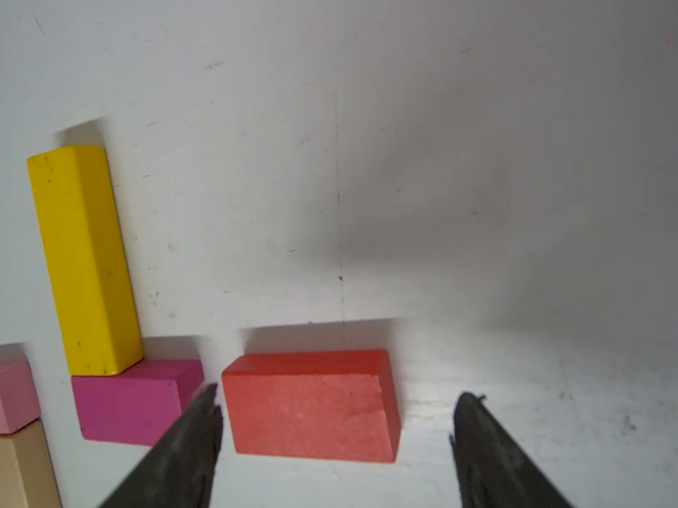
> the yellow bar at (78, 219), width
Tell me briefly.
It measures about 3.3 centimetres.
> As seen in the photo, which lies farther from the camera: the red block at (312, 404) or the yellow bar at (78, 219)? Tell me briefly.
The yellow bar is the more distant one.
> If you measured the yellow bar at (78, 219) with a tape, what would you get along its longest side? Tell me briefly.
Around 9.0 centimetres, longest side.
